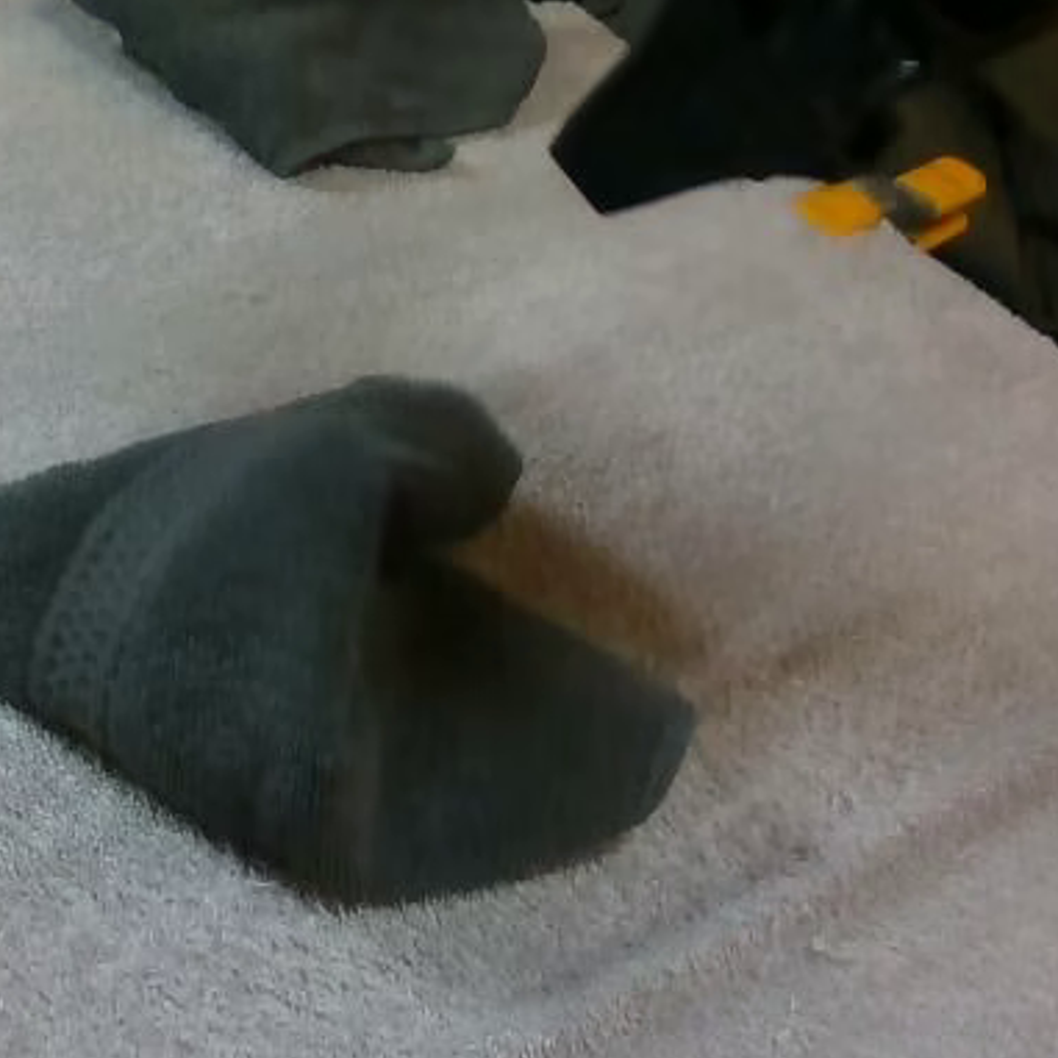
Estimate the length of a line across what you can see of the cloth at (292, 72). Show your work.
Real span ~ 14.6 cm
Edge pixels: (151, 72), (537, 72)
Span in pixels = 537 - 151 = 386 px
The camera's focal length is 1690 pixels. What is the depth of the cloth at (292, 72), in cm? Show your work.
Distance from the camera = focal length * real span / span in pixels = 1690 * 14.6 / 386 = 63.9 cm
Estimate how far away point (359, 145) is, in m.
0.59
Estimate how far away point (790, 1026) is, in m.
0.40
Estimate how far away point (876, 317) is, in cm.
58.9
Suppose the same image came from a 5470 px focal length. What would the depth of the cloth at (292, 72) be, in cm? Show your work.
Distance from the camera = focal length * real span / span in pixels = 5470 * 14.6 / 386 = 206.9 cm
